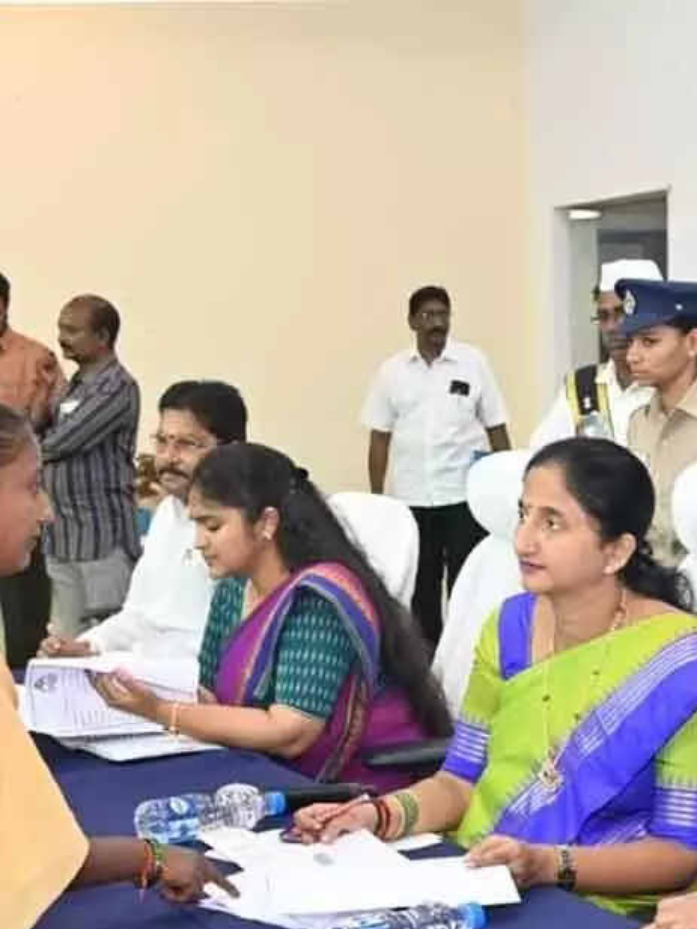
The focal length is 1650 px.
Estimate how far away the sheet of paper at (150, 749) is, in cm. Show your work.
Edges: (60, 739), (221, 747)
Physical size ≈ 25.5 cm
Size in the image = √((221 - 60)² + (747 - 739)²) = 161 px
Distance from the camera = focal length · physical size / size in the image = 1650 · 25.5 / 161 = 261.3 cm
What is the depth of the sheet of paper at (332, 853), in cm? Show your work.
Edges: (206, 853), (401, 853)
Physical size ≈ 23.1 cm
Size in the image = 401 - 206 = 195 px
Distance from the camera = focal length · physical size / size in the image = 1650 · 23.1 / 195 = 195.5 cm
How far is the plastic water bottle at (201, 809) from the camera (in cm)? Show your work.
Edges: (134, 829), (287, 798)
Physical size ≈ 20.2 cm
Size in the image = √((287 - 134)² + (829 - 798)²) = 156 px
Distance from the camera = focal length · physical size / size in the image = 1650 · 20.2 / 156 = 213.7 cm
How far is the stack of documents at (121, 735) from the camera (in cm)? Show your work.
Edges: (19, 707), (195, 697)
Physical size ≈ 28.5 cm
Size in the image = √((195 - 19)² + (707 - 697)²) = 176 px
Distance from the camera = focal length · physical size / size in the image = 1650 · 28.5 / 176 = 267.2 cm
